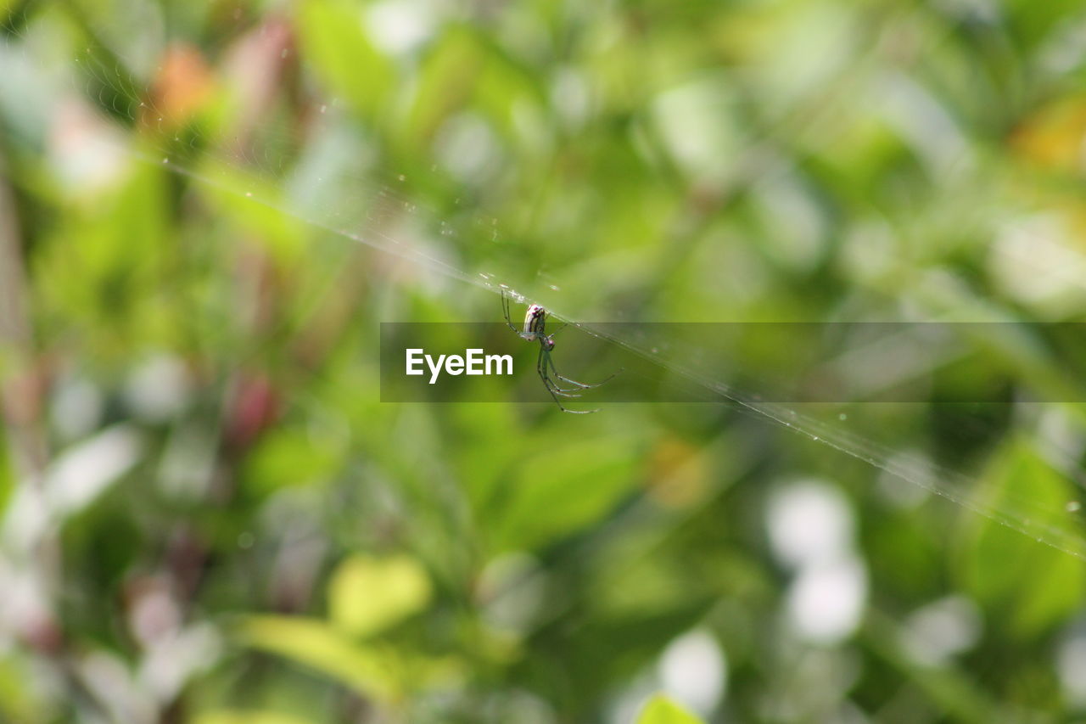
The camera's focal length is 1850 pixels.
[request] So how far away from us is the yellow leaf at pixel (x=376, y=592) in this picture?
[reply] The camera is 19.4 inches from the yellow leaf at pixel (x=376, y=592).
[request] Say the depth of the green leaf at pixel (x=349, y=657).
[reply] About 19.3 inches.
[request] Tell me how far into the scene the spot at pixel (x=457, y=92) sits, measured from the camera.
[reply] About 21.8 inches from the camera.
